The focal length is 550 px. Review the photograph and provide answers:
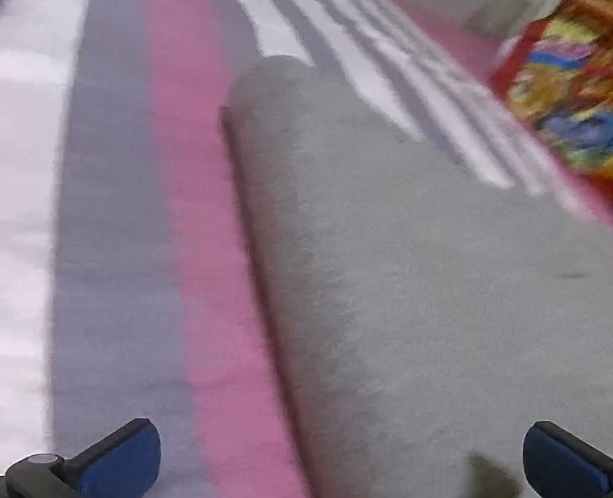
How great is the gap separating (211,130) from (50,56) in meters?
0.09

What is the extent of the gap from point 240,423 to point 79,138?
0.435 ft

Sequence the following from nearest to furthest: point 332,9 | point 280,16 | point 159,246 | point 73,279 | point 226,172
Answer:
1. point 73,279
2. point 159,246
3. point 226,172
4. point 280,16
5. point 332,9

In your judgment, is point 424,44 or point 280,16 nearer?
point 280,16

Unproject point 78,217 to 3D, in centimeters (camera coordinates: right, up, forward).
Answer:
(-7.9, 1.2, 17.9)

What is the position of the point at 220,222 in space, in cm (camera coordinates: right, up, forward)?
(-3.5, 1.1, 22.1)

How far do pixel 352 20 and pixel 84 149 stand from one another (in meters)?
0.56

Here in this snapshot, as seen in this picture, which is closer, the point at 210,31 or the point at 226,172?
the point at 226,172

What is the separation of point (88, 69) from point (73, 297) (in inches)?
5.70

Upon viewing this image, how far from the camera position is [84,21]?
285mm

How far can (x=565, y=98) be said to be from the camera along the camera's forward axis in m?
0.87

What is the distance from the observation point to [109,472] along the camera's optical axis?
0.334ft

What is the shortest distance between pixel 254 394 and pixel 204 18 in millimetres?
314

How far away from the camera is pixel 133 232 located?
18.9 cm

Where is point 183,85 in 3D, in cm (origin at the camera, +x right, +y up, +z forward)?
(-6.8, 8.9, 28.6)

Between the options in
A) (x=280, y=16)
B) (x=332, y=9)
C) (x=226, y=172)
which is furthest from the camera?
(x=332, y=9)

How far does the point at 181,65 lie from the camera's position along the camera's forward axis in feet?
0.99

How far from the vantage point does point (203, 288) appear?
18.9 centimetres

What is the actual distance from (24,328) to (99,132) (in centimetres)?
11.0

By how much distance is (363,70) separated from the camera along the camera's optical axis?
49.8 cm

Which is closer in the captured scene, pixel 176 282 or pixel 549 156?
pixel 176 282

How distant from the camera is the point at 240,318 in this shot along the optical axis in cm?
18.8

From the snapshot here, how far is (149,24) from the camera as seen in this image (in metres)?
0.33
